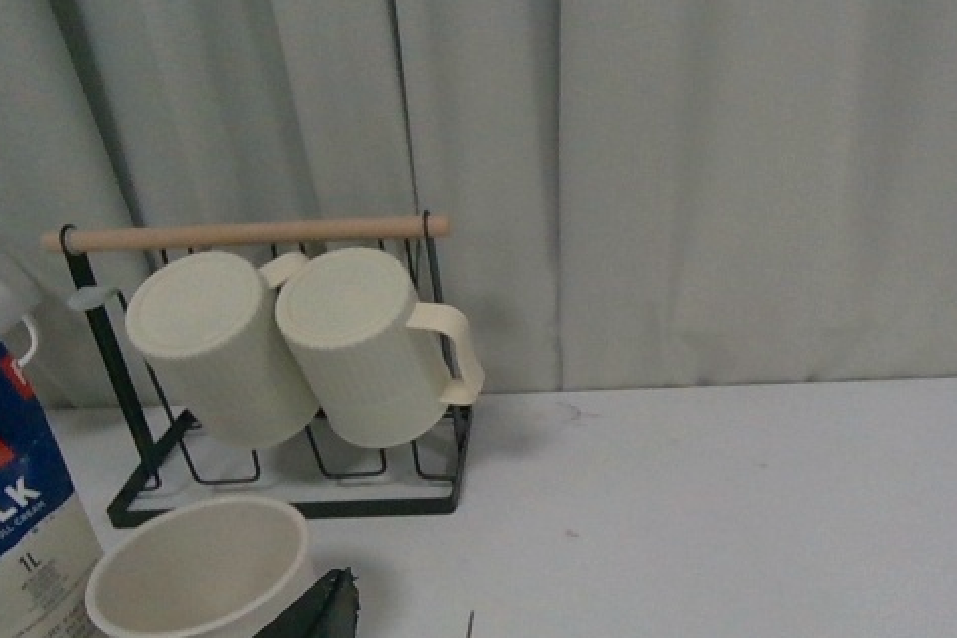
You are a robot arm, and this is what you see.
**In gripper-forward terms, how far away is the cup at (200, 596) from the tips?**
22.1 centimetres

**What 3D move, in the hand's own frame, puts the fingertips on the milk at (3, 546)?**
left: 24.3 centimetres / down: 14.3 centimetres / forward: 16.9 centimetres

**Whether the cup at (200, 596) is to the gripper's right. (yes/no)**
no

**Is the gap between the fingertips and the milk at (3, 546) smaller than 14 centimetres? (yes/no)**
no

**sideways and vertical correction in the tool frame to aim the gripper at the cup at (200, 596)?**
left: 20.4 centimetres / down: 22.1 centimetres

